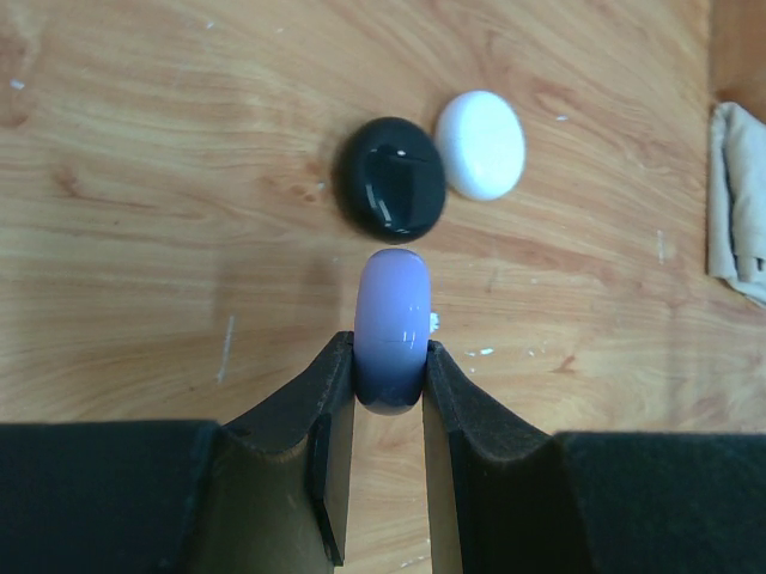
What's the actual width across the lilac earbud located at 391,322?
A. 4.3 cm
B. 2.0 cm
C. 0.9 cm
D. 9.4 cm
B. 2.0 cm
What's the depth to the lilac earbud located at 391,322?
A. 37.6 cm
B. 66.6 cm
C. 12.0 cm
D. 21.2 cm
C. 12.0 cm
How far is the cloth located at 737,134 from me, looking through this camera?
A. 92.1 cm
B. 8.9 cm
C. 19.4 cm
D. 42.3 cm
D. 42.3 cm
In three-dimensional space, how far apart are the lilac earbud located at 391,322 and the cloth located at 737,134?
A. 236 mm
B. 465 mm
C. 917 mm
B. 465 mm
